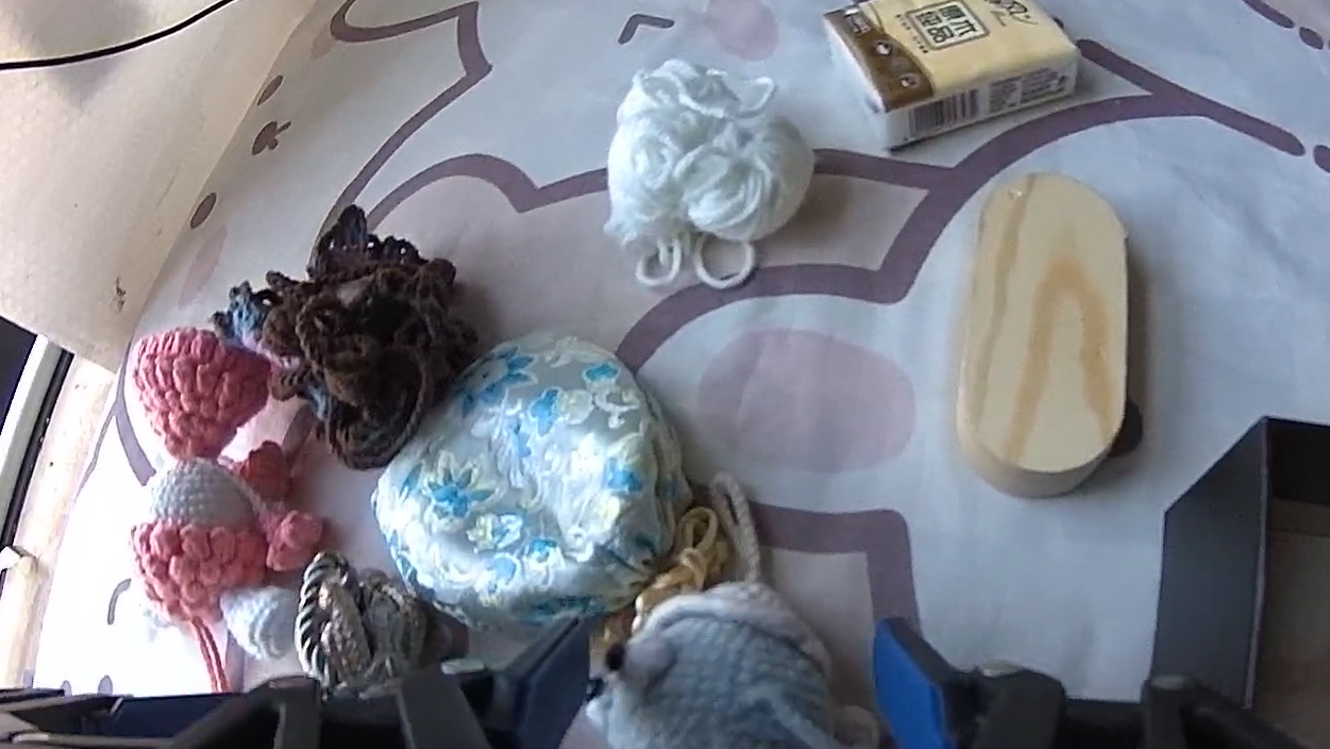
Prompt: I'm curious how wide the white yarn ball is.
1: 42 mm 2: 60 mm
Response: 2

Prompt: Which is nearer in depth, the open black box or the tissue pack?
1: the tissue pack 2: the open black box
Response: 2

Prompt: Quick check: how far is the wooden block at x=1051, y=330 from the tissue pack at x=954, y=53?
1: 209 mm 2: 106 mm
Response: 2

